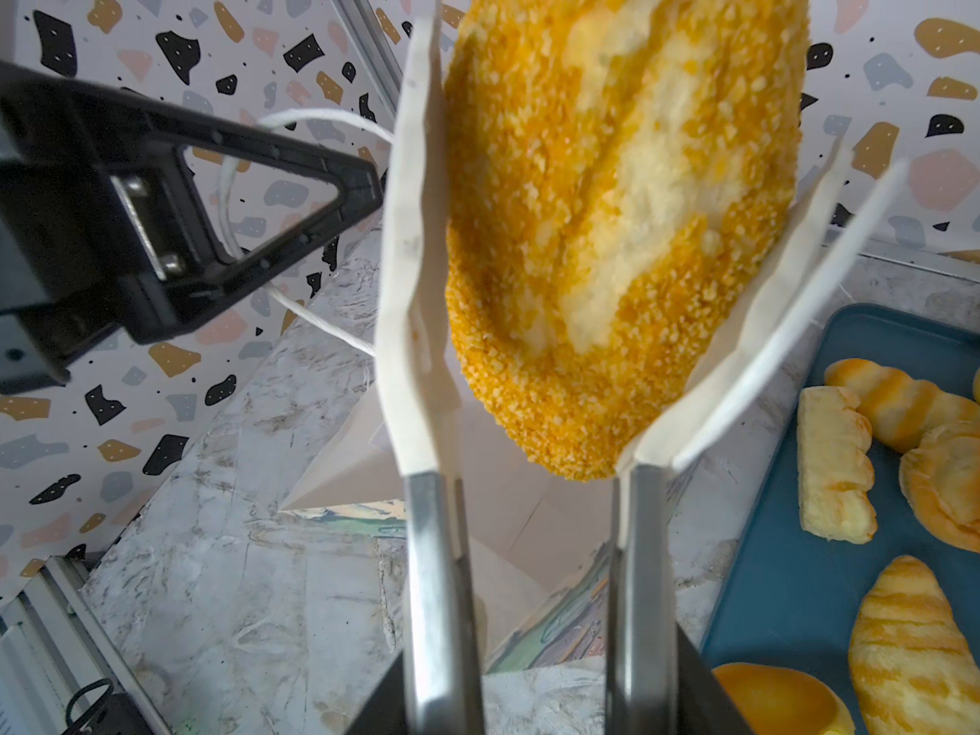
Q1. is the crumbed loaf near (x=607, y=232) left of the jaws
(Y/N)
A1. N

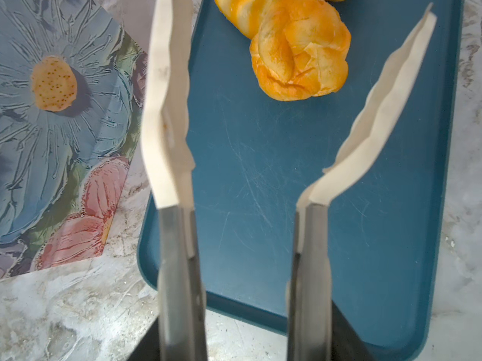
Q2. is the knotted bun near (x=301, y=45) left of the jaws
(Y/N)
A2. N

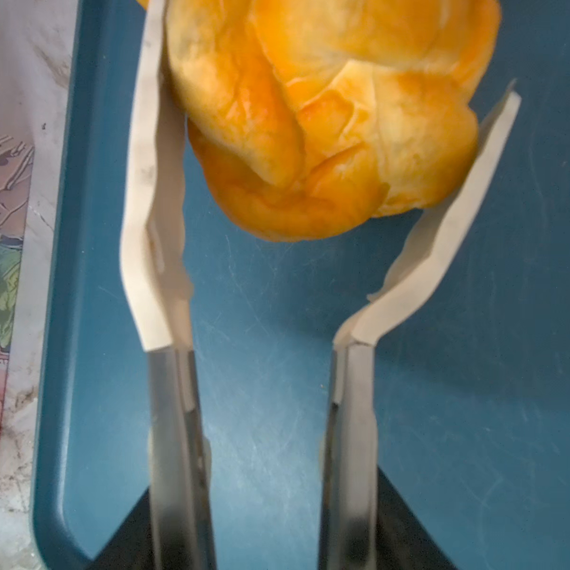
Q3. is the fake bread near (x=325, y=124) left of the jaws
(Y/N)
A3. N

